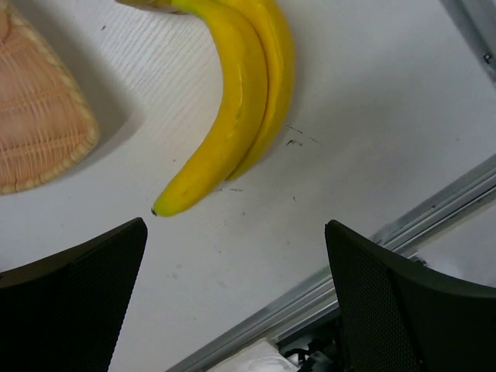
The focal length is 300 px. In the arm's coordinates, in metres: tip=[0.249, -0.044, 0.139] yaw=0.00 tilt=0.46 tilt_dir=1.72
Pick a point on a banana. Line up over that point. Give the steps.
Banana: pixel (264, 15)
Spot straight below the gripper: (248, 165)
Error right in the image ≈ 0.010 m
Error up in the image ≈ 0.097 m
Image right, in the arm's axes = (cos(yaw), sin(yaw)) = (cos(0.00), sin(0.00)) = (1.000, 0.000)
Image up, in the arm's axes = (-sin(yaw), cos(yaw)) = (0.000, 1.000)
Move = error right * image right + error up * image up = 0.010 * (1.000, 0.000) + 0.097 * (0.000, 1.000) = (0.010, 0.097) m
New position = tip + move = (0.249, -0.044) + (0.010, 0.097) = (0.259, 0.053) m
Distance to move = sqrt(0.010^2 + 0.097^2) = 0.098 m
Lined up to begin with (within 0.02 m)? 0.098 >= 0.02, so no
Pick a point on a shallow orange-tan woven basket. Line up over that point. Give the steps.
Shallow orange-tan woven basket: pixel (49, 128)
Spot straight below the gripper: (248, 165)
Error right in the image ≈ -0.171 m
Error up in the image ≈ 0.018 m
Image right, in the arm's axes = (cos(yaw), sin(yaw)) = (cos(0.00), sin(0.00)) = (1.000, 0.000)
Image up, in the arm's axes = (-sin(yaw), cos(yaw)) = (0.000, 1.000)
Move = error right * image right + error up * image up = -0.171 * (1.000, 0.000) + 0.018 * (0.000, 1.000) = (-0.171, 0.018) m
New position = tip + move = (0.249, -0.044) + (-0.171, 0.018) = (0.078, -0.026) m
Distance to move = sqrt((-0.171)^2 + 0.018^2) = 0.172 m
Lined up to begin with (within 0.02 m)? 0.172 >= 0.02, so no
